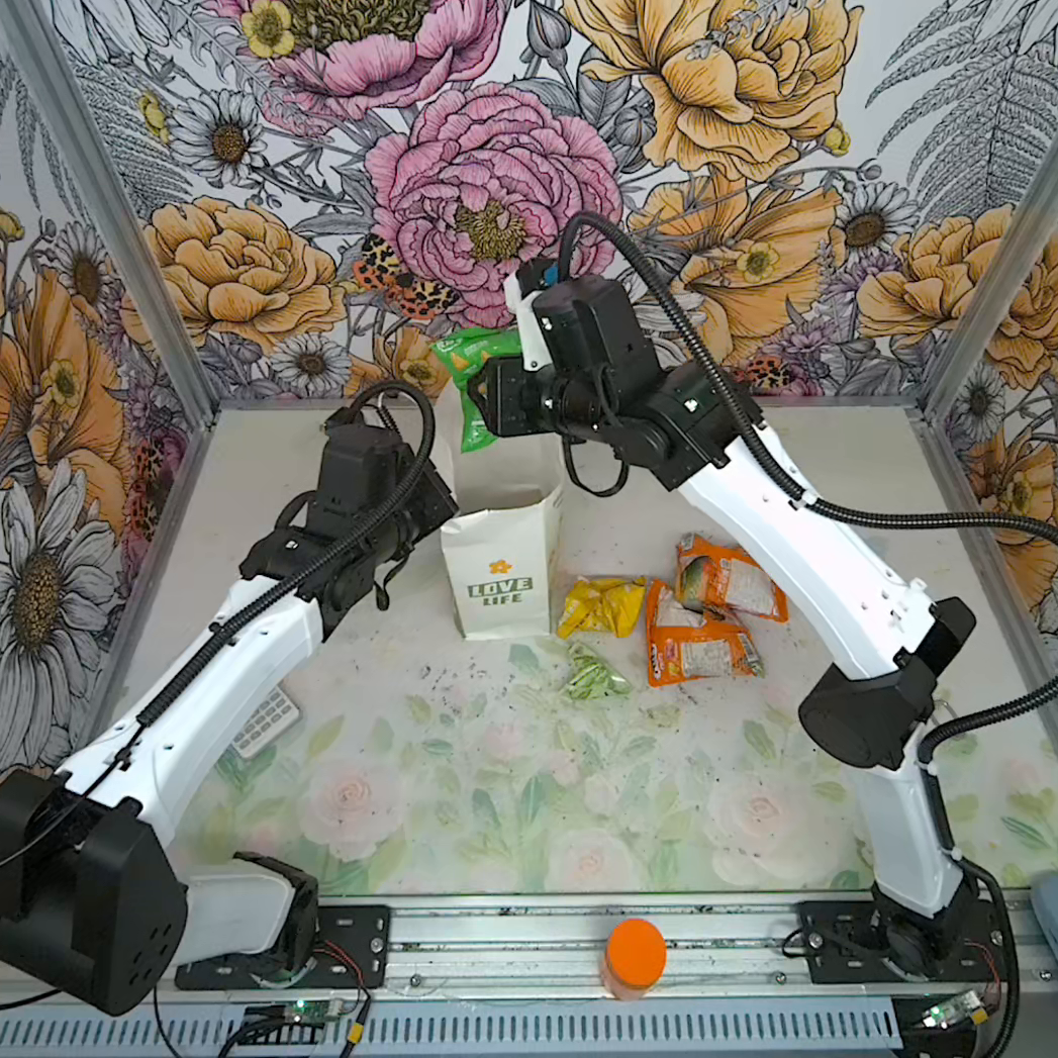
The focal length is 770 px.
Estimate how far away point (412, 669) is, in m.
0.947
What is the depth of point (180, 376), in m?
1.205
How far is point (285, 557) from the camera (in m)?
0.590
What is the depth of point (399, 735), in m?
0.893
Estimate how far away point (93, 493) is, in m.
0.977
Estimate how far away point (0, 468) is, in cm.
80.8
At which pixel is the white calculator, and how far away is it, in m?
(279, 711), 0.896 m
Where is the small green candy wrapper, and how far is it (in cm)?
(588, 676), 89.3 cm
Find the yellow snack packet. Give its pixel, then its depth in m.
(592, 605), 0.895 m
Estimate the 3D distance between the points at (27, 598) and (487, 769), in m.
0.543
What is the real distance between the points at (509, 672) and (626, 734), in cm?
15.7
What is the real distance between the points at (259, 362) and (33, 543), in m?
0.455
